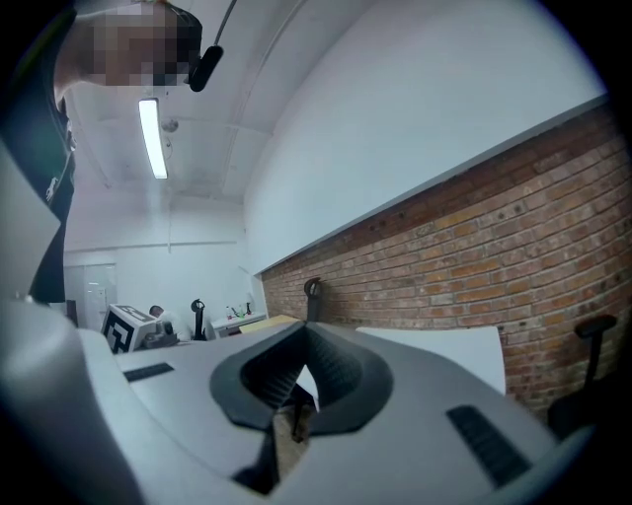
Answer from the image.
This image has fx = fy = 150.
In three-dimensional space, how far apart are point <276, 268> and point <232, 285>? Give it in m. Tell me briefly.
Between point <276, 268> and point <232, 285>, the distance is 0.92m.
Need depth of point <330, 365> from the camera. Give it in m. Tell me briefly.
Seen from the camera, point <330, 365> lies at a depth of 0.08m.
I'd like to know the distance between point <237, 160> and point <432, 318>. Give it in m. Tell me briefly.
Going straight from point <237, 160> to point <432, 318> covers 2.72m.
